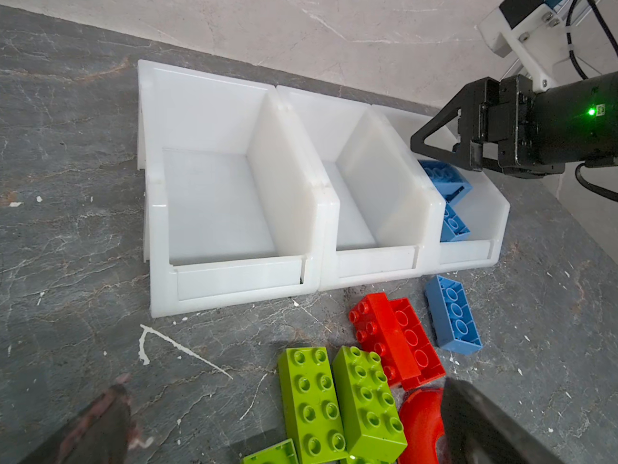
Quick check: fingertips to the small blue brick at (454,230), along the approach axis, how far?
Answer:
24.2 centimetres
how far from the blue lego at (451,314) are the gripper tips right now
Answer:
25.6 centimetres
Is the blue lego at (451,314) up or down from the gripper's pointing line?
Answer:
down
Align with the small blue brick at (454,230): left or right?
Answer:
right
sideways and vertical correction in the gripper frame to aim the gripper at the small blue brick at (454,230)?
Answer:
right 18.1 centimetres, down 7.2 centimetres
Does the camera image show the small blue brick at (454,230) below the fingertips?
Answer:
no
